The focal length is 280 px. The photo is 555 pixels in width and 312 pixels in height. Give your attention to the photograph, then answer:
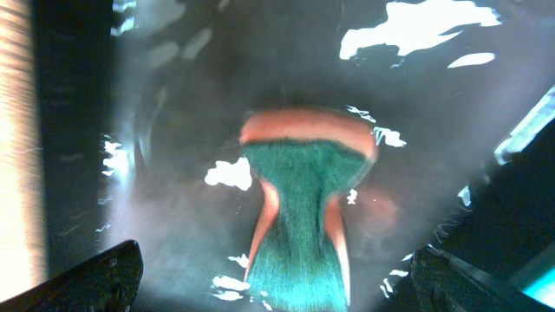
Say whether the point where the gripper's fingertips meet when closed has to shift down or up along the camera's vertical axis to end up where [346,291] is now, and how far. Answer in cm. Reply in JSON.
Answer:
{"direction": "down", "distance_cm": 3.1}

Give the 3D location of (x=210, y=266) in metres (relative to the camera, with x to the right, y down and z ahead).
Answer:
(-0.042, 0.068, 0.174)

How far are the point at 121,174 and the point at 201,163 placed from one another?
4.6 centimetres

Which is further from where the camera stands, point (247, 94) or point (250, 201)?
point (250, 201)

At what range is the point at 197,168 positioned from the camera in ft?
0.468

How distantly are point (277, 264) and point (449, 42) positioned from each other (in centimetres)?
11.6

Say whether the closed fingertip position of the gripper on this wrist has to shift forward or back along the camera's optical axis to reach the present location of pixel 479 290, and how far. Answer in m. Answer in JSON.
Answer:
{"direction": "back", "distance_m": 0.029}

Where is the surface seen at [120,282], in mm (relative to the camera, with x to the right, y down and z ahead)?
(-47, 37, 82)

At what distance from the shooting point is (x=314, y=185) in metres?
0.113

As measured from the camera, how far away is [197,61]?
0.388ft

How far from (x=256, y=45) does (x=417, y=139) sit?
0.260 ft

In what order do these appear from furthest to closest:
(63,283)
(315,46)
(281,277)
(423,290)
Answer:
(281,277) > (315,46) > (423,290) > (63,283)

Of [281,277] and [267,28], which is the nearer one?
[267,28]

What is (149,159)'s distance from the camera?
0.143 metres

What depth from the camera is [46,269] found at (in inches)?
5.46

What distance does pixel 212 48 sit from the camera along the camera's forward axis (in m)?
0.115

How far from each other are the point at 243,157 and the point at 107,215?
93 millimetres

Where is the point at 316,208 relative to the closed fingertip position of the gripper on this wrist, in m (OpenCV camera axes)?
(0.017, -0.012, 0.021)

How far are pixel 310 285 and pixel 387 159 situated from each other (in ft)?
0.225

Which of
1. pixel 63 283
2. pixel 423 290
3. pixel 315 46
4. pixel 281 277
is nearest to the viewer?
pixel 63 283

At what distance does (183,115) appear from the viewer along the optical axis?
0.130 metres

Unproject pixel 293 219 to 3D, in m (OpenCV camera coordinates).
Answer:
(0.006, 0.027, 0.120)

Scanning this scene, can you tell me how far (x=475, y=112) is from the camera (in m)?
0.114

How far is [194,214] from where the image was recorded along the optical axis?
0.514ft

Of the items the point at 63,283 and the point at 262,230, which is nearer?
the point at 63,283

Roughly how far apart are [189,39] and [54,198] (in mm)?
95

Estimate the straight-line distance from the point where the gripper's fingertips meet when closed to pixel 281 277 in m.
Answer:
0.045
